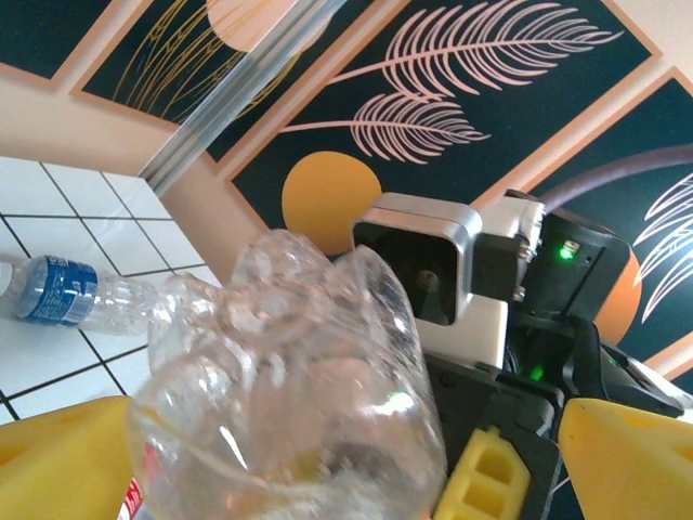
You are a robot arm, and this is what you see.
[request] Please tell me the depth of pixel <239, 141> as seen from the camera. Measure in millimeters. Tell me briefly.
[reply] Roughly 766 millimetres from the viewpoint.
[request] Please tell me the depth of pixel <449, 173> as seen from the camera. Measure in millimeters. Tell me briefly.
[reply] Roughly 682 millimetres from the viewpoint.
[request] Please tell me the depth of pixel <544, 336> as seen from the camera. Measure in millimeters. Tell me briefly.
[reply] Roughly 251 millimetres from the viewpoint.
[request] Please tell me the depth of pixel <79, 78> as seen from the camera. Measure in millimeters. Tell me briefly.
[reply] Roughly 529 millimetres from the viewpoint.
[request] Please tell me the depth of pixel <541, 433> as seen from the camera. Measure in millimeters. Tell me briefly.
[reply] Roughly 137 millimetres from the viewpoint.
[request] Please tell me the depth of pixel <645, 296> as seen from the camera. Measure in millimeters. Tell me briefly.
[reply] Roughly 627 millimetres from the viewpoint.
